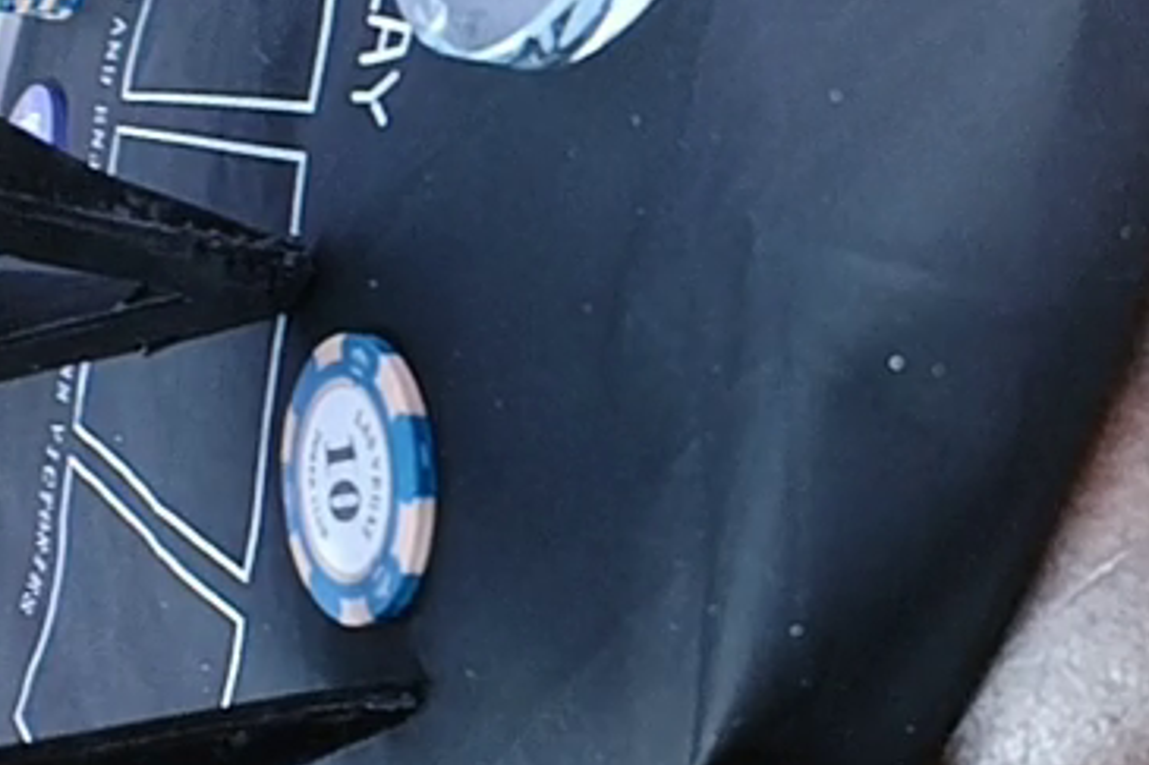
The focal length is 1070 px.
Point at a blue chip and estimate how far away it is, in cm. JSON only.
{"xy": [354, 429], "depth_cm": 13.3}
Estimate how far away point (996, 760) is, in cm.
8.3
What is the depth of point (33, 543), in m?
0.25
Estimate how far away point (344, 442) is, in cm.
13.5
